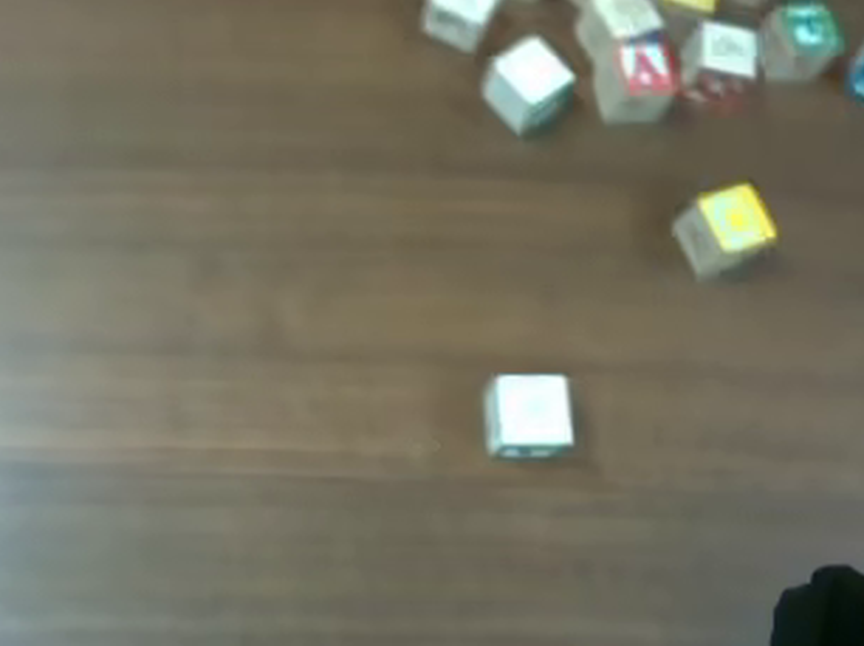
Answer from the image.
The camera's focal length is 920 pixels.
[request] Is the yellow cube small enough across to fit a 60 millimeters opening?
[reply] Yes.
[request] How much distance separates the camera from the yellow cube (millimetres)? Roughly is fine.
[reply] 439 millimeters.
